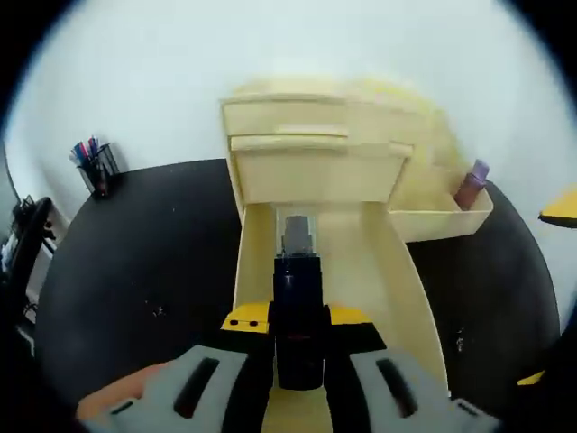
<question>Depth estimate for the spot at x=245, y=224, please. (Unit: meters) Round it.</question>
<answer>0.14 m</answer>
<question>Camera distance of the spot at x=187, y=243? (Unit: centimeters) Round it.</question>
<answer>19 cm</answer>
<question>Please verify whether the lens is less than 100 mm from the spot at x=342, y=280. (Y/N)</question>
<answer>N</answer>
